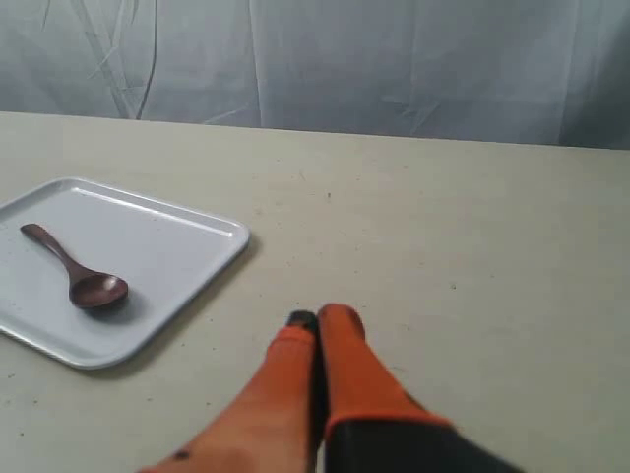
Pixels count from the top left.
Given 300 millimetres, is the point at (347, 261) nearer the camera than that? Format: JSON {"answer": false}
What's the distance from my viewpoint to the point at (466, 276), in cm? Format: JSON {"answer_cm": 41.5}
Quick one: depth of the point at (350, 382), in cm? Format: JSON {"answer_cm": 8.3}
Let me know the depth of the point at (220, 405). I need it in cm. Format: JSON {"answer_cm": 31.1}
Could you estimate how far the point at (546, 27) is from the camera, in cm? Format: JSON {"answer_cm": 65.2}
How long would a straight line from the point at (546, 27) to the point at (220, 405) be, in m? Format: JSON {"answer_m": 0.626}
